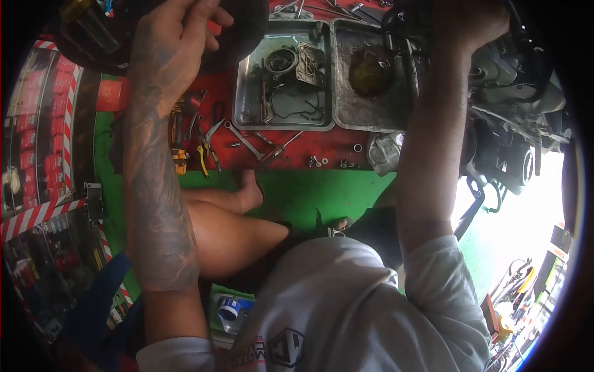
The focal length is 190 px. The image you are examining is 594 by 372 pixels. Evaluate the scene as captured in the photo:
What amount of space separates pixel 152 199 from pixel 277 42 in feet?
1.96

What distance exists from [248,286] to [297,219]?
0.45m

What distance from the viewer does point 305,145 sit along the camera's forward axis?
21.54 inches

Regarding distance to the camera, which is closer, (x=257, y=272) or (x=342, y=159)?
(x=257, y=272)

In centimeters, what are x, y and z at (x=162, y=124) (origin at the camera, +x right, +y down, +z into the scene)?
(-11.1, -5.7, 13.4)

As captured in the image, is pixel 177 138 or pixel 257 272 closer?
pixel 257 272

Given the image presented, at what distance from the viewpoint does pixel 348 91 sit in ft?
1.64

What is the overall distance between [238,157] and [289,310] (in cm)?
46.1

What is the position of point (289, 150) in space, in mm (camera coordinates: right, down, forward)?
(4, -111, 552)

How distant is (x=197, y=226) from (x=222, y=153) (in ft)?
1.14

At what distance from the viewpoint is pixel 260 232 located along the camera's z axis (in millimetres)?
369

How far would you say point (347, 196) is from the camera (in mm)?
718

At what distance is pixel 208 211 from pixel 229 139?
0.32m

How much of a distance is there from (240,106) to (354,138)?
13.87 inches

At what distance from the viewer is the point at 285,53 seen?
1.444 feet

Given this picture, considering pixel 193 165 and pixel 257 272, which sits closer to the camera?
pixel 257 272

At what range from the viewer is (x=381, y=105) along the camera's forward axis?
19.63 inches

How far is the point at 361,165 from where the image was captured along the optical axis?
0.55 metres

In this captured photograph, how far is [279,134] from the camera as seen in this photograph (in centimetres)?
54.5

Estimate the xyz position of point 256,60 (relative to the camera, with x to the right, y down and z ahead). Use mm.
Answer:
(-99, -401, 491)

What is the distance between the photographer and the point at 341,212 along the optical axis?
73.0 centimetres
